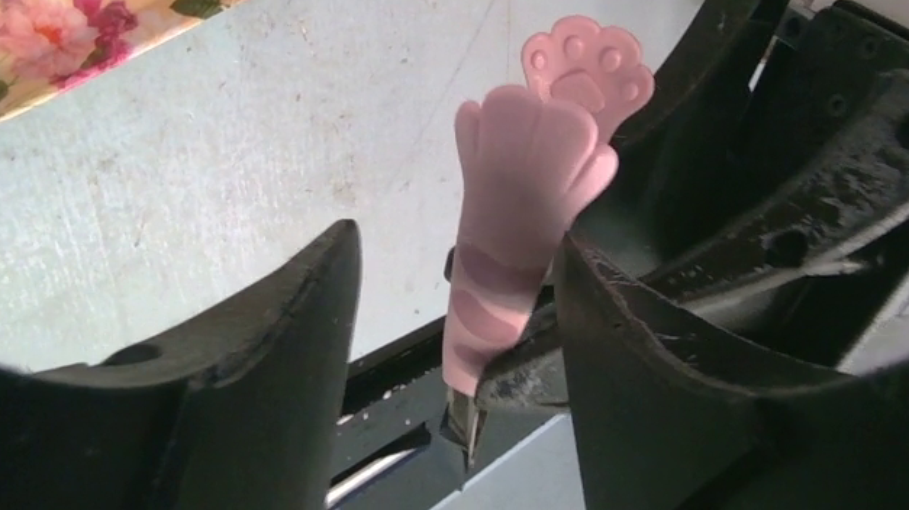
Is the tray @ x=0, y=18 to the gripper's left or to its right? It's left for the tray @ x=0, y=18.
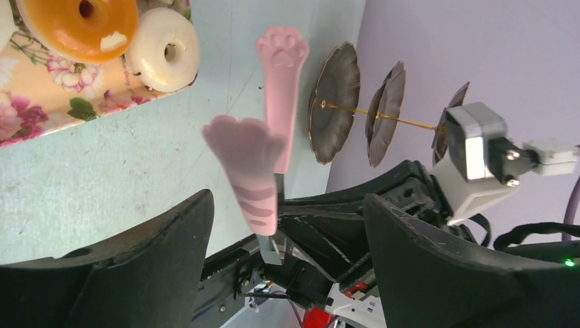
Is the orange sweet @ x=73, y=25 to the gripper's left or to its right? It's left for the orange sweet @ x=73, y=25.
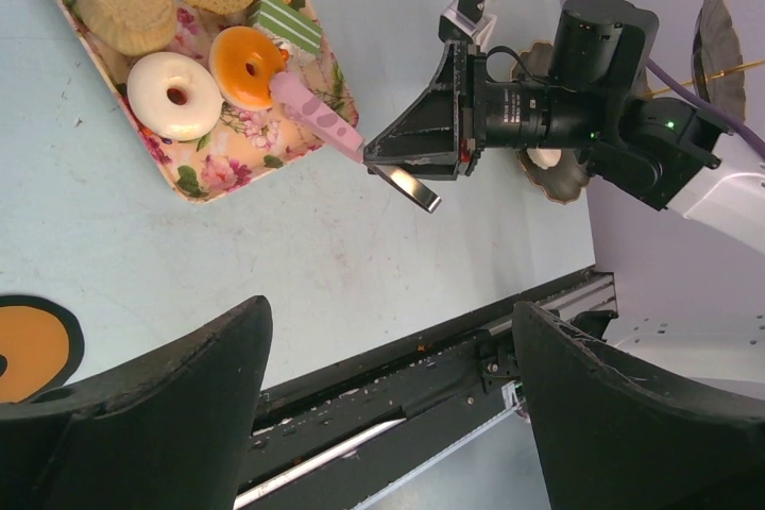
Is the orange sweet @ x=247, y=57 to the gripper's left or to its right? It's left for the orange sweet @ x=247, y=57.
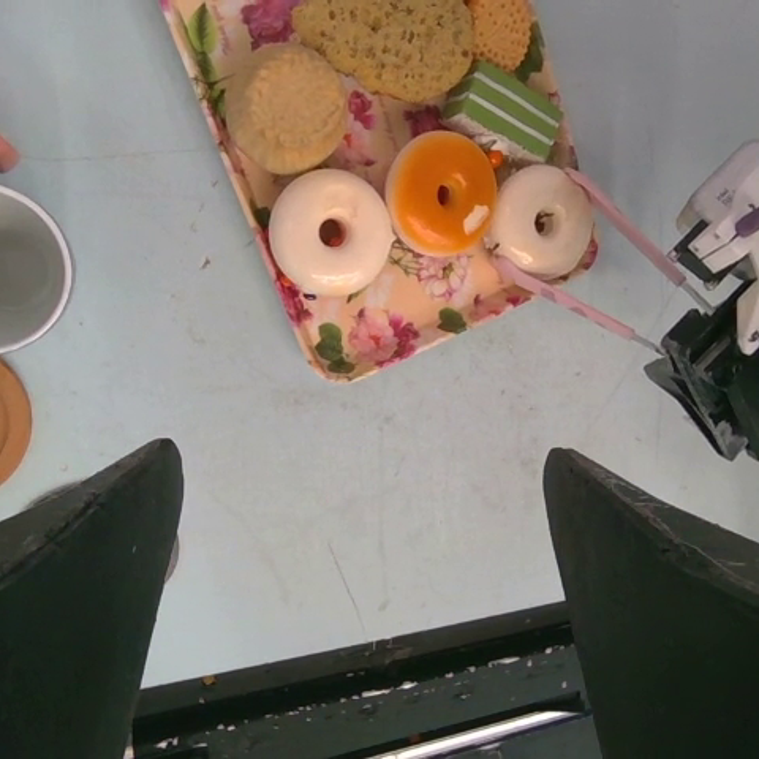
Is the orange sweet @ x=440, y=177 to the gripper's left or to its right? It's right for the orange sweet @ x=440, y=177.
